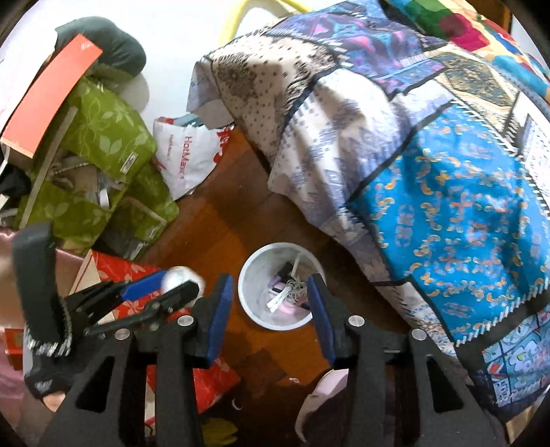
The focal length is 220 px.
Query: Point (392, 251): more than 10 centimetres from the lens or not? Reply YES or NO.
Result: YES
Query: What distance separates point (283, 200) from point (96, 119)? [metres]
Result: 0.598 metres
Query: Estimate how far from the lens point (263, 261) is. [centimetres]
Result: 50.5 centimetres
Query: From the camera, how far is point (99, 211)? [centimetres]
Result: 45.2 centimetres
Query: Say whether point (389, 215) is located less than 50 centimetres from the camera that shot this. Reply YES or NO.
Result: YES
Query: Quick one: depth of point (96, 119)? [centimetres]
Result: 31.0 centimetres
